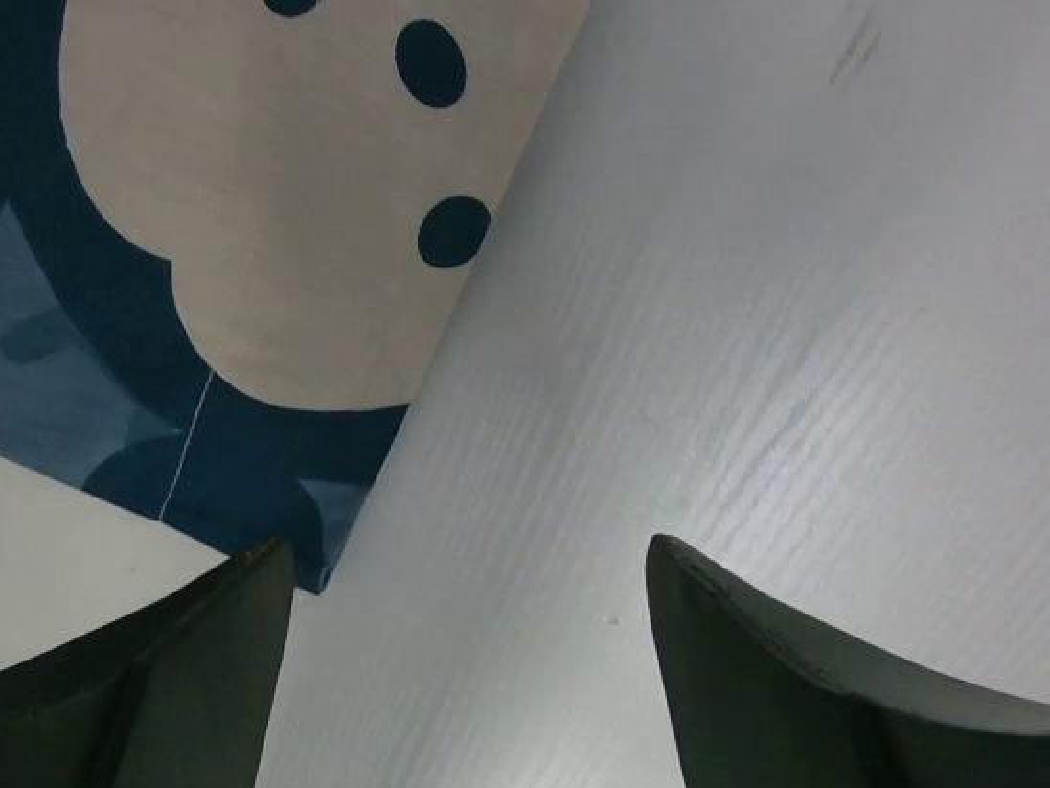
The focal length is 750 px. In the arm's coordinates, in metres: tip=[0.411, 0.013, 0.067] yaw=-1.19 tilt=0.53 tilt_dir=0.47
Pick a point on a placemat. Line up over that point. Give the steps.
Placemat: pixel (223, 250)
Spot straight below the gripper: (477, 480)
Gap right in the image ≈ -0.059 m
Gap up in the image ≈ 0.057 m
Image right, in the arm's axes = (cos(yaw), sin(yaw)) = (cos(-1.19), sin(-1.19)) = (0.372, -0.928)
Image up, in the arm's axes = (-sin(yaw), cos(yaw)) = (0.928, 0.372)
Move = gap right · image right + gap up · image up = -0.059 · (0.372, -0.928) + 0.057 · (0.928, 0.372) = (0.031, 0.076) m
Target = tip + move = (0.411, 0.013) + (0.031, 0.076) = (0.442, 0.089) m
Length of the move = √(0.031² + 0.076²) = 0.082 m
Lined up before the move (within 0.02 m)? 0.082 ≥ 0.02, so no
